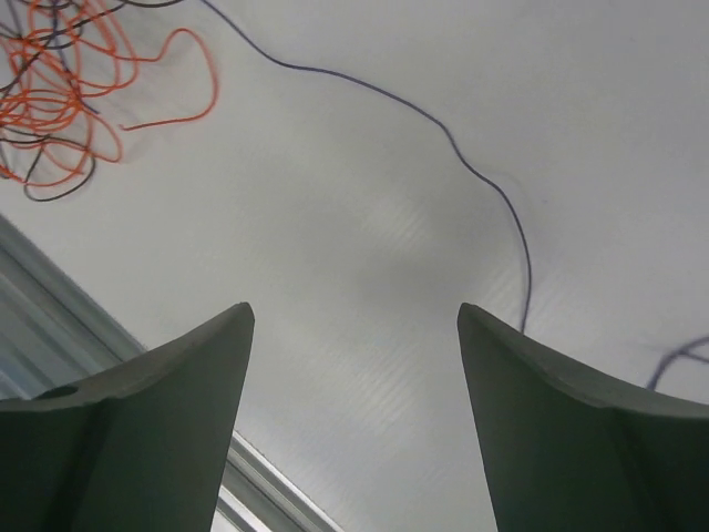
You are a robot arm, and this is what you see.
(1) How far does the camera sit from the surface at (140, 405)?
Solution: 0.076 m
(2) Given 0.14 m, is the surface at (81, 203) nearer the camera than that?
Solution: no
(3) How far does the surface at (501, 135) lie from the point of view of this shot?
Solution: 0.277 m
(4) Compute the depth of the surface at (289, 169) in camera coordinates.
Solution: 0.300 m
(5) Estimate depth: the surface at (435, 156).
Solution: 0.284 m
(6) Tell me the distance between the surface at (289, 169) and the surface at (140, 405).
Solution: 0.242 m
